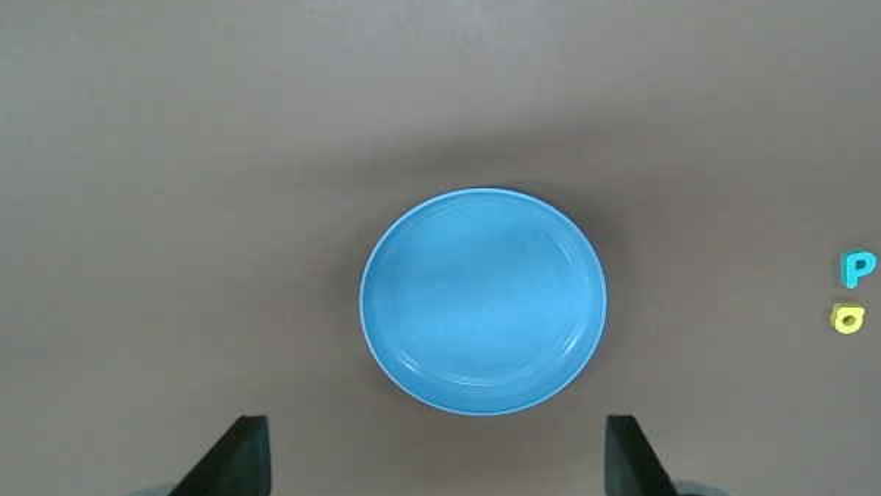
Say whether the blue plate near <486, 300> is less than 400 millimeters from the pincer tips.
Yes.
